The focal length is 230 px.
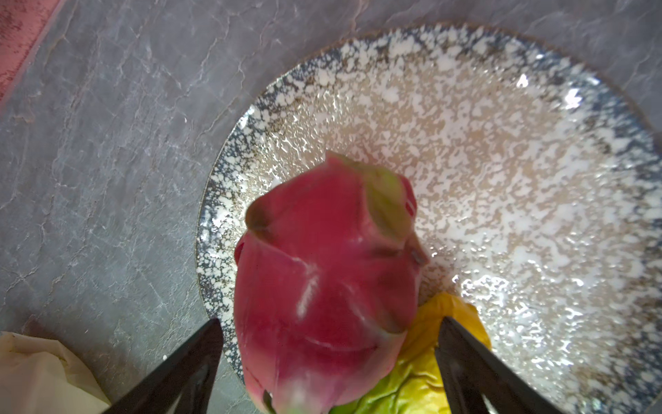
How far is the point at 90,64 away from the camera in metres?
0.197

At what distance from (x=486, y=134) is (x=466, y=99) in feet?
0.070

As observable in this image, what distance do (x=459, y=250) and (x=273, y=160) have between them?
131mm

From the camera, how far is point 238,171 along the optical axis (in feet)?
0.529

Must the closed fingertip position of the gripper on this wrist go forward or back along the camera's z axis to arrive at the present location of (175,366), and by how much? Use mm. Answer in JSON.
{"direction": "back", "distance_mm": 27}

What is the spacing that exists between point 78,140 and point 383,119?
270 mm

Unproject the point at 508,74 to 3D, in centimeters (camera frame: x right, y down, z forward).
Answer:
(9.4, -6.2, 11.9)

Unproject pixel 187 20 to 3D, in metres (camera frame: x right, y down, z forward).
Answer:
(-0.104, -0.126, 0.173)

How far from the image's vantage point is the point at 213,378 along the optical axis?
0.091 meters

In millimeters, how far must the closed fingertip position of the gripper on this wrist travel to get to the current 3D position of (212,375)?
47

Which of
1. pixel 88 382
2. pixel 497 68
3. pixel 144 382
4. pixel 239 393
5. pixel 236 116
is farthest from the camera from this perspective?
pixel 88 382

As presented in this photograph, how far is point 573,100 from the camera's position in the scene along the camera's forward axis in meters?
0.114

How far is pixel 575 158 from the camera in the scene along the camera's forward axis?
12.1 cm

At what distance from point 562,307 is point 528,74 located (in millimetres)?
122

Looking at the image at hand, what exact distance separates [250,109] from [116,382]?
0.977ft

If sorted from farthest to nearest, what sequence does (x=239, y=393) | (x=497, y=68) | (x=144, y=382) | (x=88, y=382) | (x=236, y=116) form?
(x=88, y=382), (x=239, y=393), (x=236, y=116), (x=497, y=68), (x=144, y=382)

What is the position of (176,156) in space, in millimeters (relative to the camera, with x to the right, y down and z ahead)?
(-123, -35, 190)

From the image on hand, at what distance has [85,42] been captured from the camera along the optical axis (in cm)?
19.6

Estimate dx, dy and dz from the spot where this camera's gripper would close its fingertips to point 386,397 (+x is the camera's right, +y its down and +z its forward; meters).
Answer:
(0.029, 0.039, 0.019)

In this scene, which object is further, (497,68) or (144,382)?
(497,68)

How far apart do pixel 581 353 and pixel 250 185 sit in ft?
0.724

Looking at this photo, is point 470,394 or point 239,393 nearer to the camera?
point 470,394

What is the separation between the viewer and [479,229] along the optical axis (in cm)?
13.8

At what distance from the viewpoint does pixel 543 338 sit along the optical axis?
0.448 feet

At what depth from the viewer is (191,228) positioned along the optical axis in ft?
0.639

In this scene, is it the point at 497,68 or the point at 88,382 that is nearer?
the point at 497,68

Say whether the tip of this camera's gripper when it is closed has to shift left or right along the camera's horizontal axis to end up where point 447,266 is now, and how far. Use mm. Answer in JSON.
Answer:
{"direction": "right", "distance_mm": 75}
